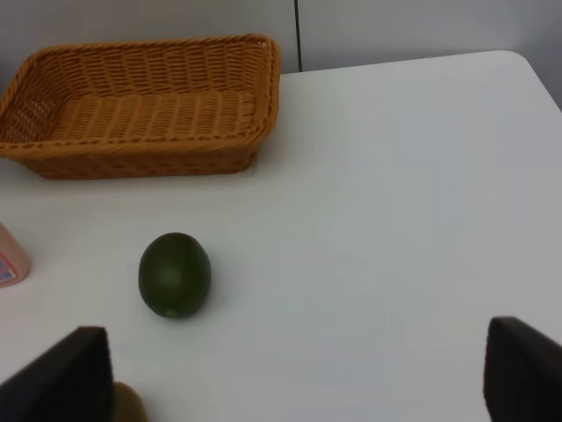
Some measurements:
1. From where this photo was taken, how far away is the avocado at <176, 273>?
Around 0.409 meters.
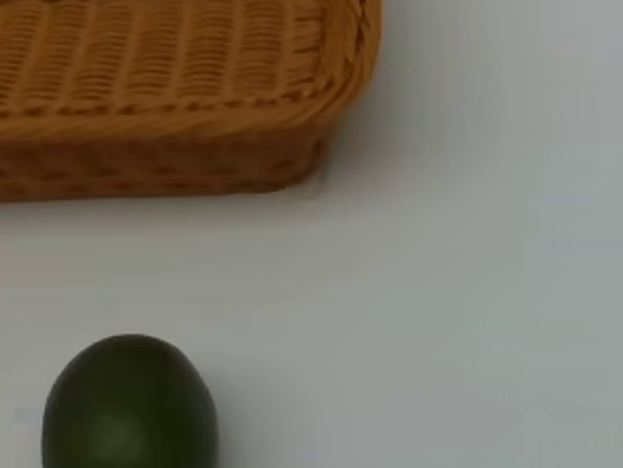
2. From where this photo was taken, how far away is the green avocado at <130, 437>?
Around 0.410 meters.
